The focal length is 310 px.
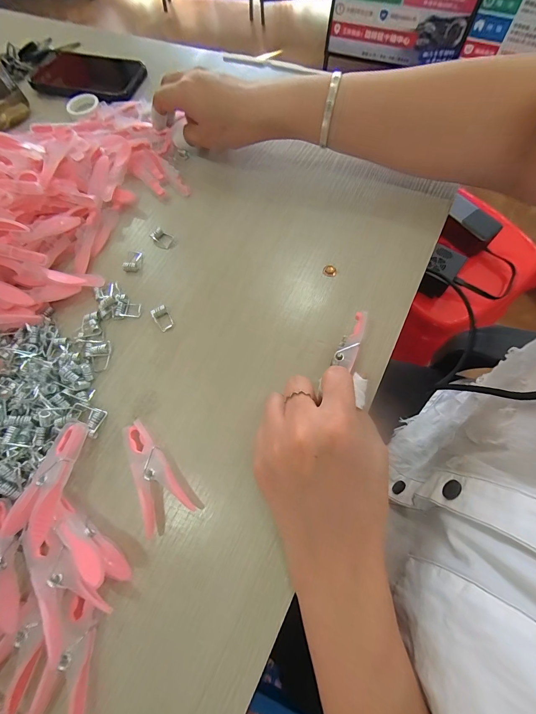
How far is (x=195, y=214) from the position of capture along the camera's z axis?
31.9 centimetres

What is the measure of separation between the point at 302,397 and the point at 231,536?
10.9 centimetres

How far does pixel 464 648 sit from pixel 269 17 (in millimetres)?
2548

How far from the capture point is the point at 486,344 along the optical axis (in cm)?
36.5

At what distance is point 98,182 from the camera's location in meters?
0.319

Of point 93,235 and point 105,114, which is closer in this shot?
point 93,235

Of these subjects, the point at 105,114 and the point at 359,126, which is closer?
the point at 359,126

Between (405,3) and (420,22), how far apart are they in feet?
0.286

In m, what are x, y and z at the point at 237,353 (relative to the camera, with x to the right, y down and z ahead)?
(-0.026, -0.003, 0.264)

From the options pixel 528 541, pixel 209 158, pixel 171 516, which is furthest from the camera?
pixel 209 158

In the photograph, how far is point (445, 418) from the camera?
32.9 cm

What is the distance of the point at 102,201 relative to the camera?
12.41 inches

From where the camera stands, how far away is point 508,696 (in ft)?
0.433

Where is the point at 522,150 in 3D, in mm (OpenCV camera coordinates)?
(189, -153, 230)

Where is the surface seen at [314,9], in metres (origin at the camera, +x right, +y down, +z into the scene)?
(0.240, -1.790, 1.593)

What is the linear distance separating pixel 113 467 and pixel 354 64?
1.882m

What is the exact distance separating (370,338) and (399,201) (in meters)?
0.151

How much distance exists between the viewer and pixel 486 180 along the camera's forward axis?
0.260m

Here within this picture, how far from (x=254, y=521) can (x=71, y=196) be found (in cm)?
34.2

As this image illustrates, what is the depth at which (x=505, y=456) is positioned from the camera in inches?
7.84

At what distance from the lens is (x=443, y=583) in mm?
182

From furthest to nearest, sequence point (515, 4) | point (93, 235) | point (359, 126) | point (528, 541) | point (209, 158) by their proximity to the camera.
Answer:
point (515, 4) → point (209, 158) → point (93, 235) → point (359, 126) → point (528, 541)
